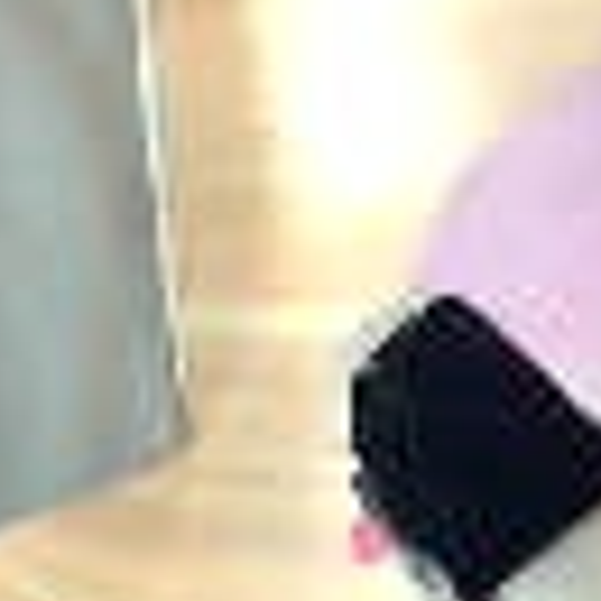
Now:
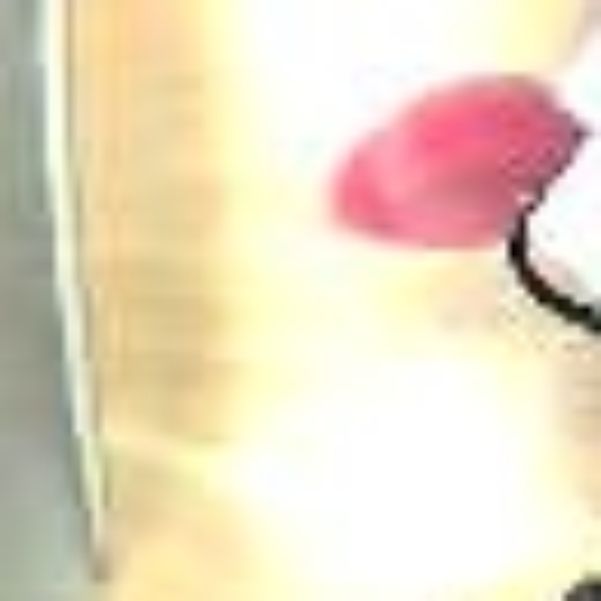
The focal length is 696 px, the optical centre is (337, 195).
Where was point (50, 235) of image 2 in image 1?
[150, 181]
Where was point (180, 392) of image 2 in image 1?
[245, 271]
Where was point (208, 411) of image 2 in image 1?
[265, 279]
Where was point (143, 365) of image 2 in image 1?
[218, 259]
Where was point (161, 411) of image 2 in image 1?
[232, 289]
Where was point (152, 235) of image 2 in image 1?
[223, 170]
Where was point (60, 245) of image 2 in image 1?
[156, 188]
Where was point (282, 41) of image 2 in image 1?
[302, 37]
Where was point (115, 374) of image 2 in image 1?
[197, 272]
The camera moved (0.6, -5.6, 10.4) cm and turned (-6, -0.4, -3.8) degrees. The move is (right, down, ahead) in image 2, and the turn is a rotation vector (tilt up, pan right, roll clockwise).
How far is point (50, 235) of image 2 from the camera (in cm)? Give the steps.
Match in image 1: (150, 181)
Lens distortion: too large to triangulate
Depth by eye ≈ 20.1 cm
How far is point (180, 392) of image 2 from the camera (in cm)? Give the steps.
Match in image 1: (245, 271)
Lens distortion: too large to triangulate
Depth by eye ≈ 18.8 cm
